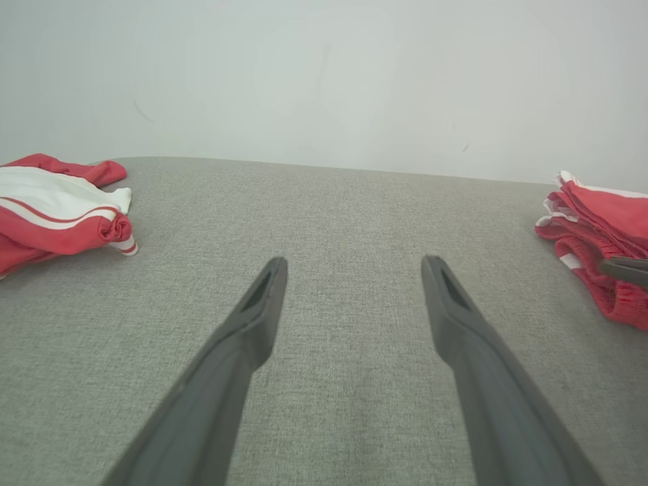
I'd like to know how much farther the point at (x=599, y=65) is than the point at (x=143, y=335) from where the camera is. Give it in cm. Number only.
Answer: 31.7
From this vantage point, how far off is the folded garment at (x=634, y=215) in cm? Number only.
Answer: 26.1
What depth does the camera see the point at (x=305, y=283) at in cm? Number only.
Answer: 24.8
Between the folded garment at (x=634, y=215) and the point at (x=599, y=65), how far is it in cm? Number only.
Answer: 44.2
Is the point at (x=29, y=397) nearer to the camera than the point at (x=5, y=148), or the other way round?
Answer: point at (x=29, y=397)
